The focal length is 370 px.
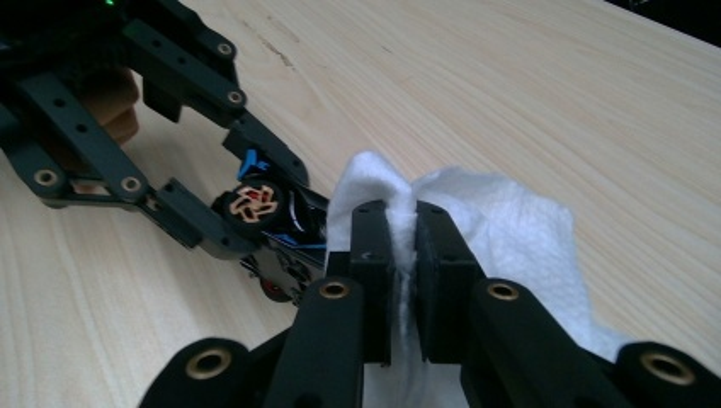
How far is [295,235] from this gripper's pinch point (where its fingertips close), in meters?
0.03

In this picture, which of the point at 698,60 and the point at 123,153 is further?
the point at 698,60

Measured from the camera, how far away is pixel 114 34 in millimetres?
136

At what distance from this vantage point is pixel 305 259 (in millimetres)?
113

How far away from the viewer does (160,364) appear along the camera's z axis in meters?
0.16

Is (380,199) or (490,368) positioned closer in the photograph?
(490,368)

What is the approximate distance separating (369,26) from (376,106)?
119 mm

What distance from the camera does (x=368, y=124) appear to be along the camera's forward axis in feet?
0.85

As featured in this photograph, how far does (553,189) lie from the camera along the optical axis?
22.5 cm

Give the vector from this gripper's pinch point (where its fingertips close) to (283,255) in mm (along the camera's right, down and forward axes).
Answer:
(-36, 12, 21)

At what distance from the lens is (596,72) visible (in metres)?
0.30

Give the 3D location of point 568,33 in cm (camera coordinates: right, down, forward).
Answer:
(19.7, -16.1, 34.5)

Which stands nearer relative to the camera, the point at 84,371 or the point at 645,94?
the point at 84,371

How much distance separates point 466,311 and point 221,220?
9.5cm

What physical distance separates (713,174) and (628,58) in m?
0.14

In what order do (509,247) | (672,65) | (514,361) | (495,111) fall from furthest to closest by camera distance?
(672,65), (495,111), (509,247), (514,361)

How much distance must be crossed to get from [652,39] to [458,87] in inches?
8.26

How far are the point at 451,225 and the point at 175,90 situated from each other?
12.7 centimetres

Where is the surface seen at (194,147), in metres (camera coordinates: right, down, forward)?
(-0.108, -0.037, 0.242)

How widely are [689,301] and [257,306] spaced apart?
0.21 metres

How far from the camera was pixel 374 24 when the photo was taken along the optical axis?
13.68 inches

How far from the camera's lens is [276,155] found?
6.00 inches

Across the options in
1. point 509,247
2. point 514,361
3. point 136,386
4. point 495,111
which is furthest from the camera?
point 495,111

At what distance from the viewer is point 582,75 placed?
30.1 cm

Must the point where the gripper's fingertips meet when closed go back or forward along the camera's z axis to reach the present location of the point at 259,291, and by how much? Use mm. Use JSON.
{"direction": "forward", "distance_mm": 69}

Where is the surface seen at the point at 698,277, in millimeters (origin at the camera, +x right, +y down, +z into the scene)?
(175, 38, 190)

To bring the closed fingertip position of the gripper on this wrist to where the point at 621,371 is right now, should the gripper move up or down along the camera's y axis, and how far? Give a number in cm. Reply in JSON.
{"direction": "down", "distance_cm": 1.8}
